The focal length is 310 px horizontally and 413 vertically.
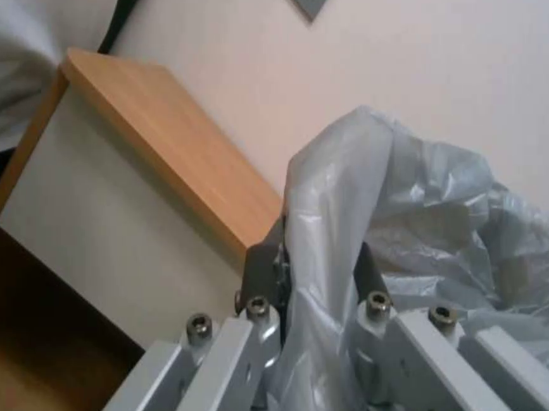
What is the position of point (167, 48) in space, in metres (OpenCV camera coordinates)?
(-0.206, -0.227, 0.595)

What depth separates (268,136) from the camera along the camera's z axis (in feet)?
2.10

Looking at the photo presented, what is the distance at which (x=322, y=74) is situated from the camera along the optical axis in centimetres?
61.2

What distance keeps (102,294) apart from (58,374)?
254mm

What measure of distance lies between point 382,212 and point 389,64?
526 millimetres

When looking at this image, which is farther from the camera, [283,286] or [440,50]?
[440,50]

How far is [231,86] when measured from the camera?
2.019 feet

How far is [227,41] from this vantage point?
0.60 metres

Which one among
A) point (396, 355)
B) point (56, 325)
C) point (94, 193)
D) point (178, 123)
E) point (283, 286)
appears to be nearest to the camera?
point (396, 355)

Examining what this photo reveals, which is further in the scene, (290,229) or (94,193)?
(94,193)

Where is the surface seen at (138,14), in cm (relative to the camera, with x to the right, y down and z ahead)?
(-25.6, -27.0, 58.1)

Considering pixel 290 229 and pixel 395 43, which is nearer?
pixel 290 229

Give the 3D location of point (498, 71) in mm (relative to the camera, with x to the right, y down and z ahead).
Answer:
(438, -197, 590)

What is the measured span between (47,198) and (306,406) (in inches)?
13.60

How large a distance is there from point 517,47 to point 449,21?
137mm

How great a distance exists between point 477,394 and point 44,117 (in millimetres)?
377

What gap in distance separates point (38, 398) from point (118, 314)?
0.770 feet

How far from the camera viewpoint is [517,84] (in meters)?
0.59

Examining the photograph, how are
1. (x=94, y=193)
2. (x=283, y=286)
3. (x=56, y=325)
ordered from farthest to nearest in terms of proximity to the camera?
(x=56, y=325) > (x=94, y=193) > (x=283, y=286)

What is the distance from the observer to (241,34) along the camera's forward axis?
0.59 metres

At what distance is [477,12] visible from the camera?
567 millimetres

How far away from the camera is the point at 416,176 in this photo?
141mm

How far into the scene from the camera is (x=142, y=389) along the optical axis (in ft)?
0.24
